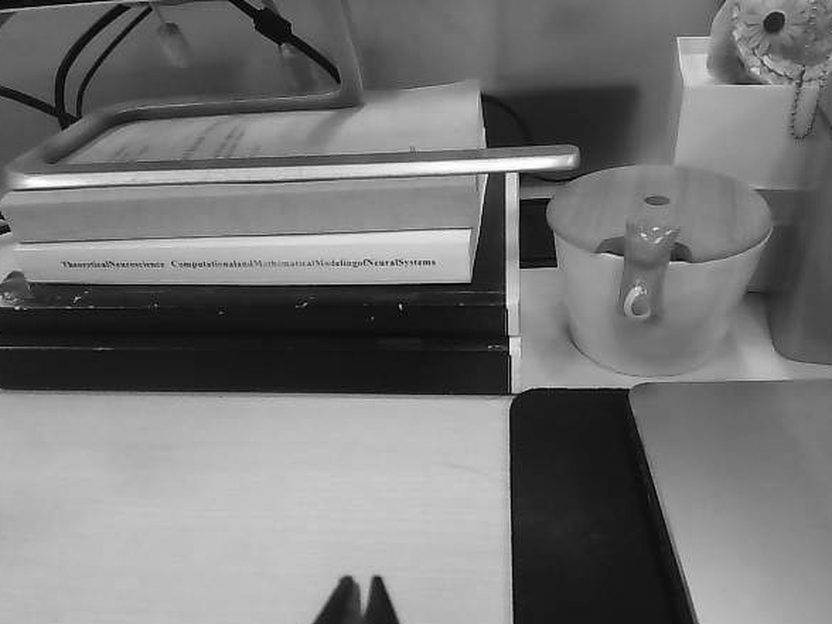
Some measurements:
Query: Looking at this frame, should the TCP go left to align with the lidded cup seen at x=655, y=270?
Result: No.
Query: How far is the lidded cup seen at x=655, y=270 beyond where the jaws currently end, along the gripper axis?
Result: 18.7 cm.
